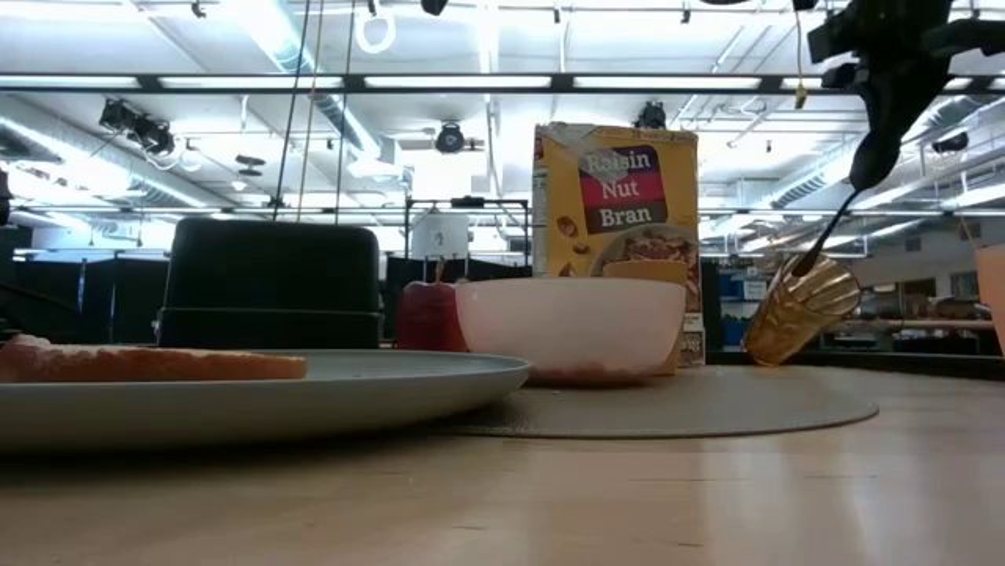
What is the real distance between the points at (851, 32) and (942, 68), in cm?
8.8
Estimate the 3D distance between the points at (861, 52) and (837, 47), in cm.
6.1
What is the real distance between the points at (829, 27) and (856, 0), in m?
0.03
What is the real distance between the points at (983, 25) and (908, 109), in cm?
9.3
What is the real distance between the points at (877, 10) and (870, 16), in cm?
0.7
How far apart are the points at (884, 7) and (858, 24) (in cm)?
2.5
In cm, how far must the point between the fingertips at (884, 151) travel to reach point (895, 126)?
2.6
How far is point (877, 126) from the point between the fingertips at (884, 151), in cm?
2.6
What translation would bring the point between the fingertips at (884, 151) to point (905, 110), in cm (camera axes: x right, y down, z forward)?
0.2, -3.3, -2.3
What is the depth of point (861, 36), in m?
0.47
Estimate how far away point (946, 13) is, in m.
0.46
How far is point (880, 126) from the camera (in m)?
0.51
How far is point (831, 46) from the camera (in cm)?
47.4
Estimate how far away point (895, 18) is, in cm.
45.7
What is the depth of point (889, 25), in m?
0.46
